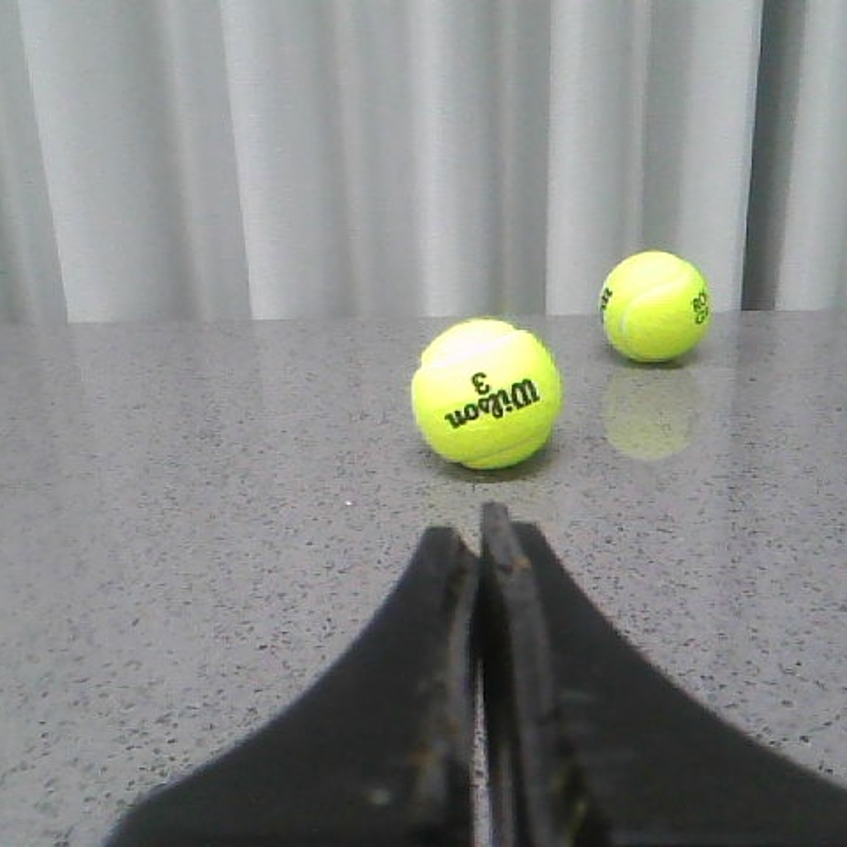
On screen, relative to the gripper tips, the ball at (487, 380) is higher.
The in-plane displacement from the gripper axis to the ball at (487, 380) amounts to 0.009m to the right and 0.051m down.
